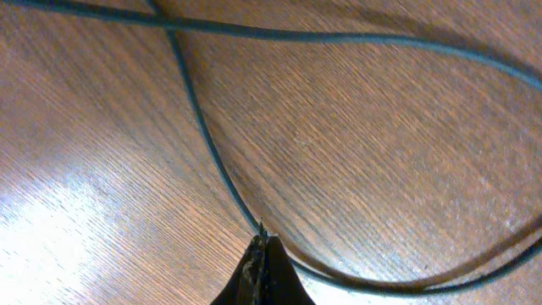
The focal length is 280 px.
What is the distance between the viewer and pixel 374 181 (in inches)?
5.30

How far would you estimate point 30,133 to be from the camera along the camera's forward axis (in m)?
0.149

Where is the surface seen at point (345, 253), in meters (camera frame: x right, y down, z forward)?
(0.038, 0.052, 0.143)

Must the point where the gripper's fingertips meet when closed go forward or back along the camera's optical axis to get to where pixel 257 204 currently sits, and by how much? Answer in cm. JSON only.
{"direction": "forward", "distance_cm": 4.8}

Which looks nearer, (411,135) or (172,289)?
(411,135)

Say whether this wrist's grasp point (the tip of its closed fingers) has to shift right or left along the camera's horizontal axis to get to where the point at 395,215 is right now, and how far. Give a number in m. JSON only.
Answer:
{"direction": "right", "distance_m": 0.063}

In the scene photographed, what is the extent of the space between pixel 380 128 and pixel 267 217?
72 millimetres

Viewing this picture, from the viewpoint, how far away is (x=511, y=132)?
0.124 meters

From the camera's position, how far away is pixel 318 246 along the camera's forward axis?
0.473 ft

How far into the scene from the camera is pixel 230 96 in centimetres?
13.4

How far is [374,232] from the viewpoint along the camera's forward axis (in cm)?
13.9

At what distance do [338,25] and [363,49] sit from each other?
1.6 cm

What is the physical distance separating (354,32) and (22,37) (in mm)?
165

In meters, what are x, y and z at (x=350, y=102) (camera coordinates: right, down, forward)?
(0.037, -0.023, 0.129)

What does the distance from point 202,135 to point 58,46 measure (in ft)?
0.284

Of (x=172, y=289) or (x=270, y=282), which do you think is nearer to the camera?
(x=270, y=282)

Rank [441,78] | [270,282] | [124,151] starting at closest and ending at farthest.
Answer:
[270,282] → [441,78] → [124,151]

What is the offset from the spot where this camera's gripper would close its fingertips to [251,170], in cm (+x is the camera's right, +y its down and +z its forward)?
(-0.9, -2.5, 4.5)

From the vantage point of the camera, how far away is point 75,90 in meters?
0.142

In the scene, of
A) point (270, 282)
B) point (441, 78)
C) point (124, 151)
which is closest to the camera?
point (270, 282)

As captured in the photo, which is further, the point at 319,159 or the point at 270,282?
the point at 319,159

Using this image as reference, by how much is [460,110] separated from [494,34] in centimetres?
3.4

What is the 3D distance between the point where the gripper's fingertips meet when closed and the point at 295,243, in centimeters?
5.4

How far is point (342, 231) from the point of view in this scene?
141 mm

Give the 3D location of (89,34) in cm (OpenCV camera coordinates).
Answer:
(-9.0, -5.9, 13.5)

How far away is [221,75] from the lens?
5.22 inches

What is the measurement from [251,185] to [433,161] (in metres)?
0.089
